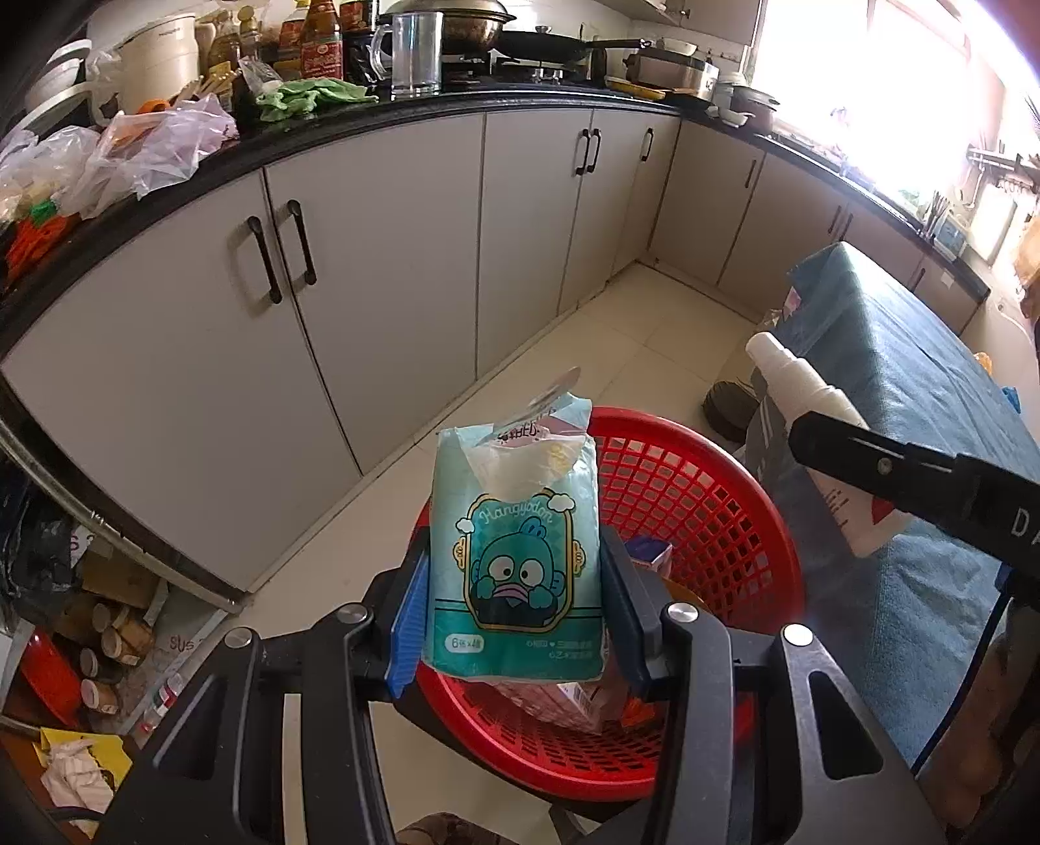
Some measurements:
If the white bottle at x=857, y=506 shifted slightly left in the frame, would the horizontal distance between the white bottle at x=857, y=506 and the teal tissue pack at x=514, y=509 shrink?
yes
Would a small pan to the right move the white bottle at x=857, y=506 closer to the edge of the picture?
no
